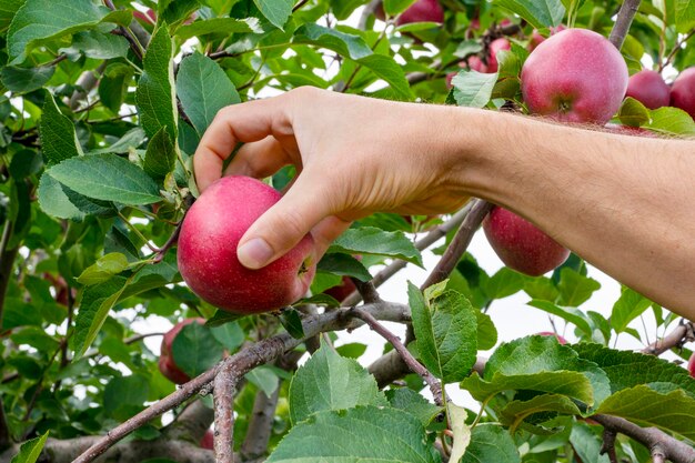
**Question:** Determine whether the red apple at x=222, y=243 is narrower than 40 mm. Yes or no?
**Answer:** no

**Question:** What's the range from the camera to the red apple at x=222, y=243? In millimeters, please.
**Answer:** 732 mm

